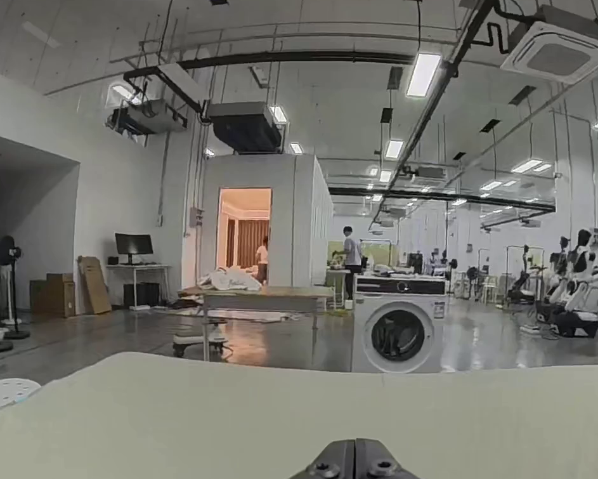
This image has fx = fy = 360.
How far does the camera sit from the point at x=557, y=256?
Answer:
roughly 5.06 m
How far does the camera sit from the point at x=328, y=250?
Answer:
roughly 8.50 m
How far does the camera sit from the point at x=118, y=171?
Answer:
roughly 5.97 m
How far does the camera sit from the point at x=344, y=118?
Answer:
roughly 9.12 m
